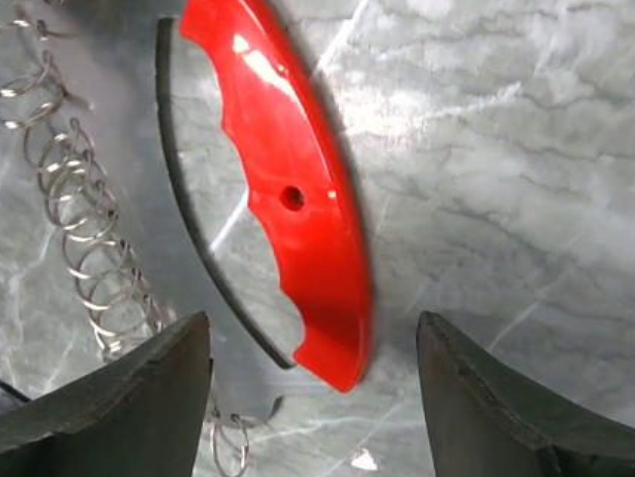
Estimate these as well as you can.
Is the distance from the camera to the spot at pixel <406, 347> greater than the distance to the spot at pixel <82, 219>? Yes or no? No
please estimate depth for the spot at pixel <619, 242> 4.8 inches
Tell me how far into the scene the spot at pixel <498, 337> sits, measured from the camera. 5.7 inches
The spot at pixel <142, 55> vs the spot at pixel <216, 338>: is the first one farther from the camera? Yes or no? No
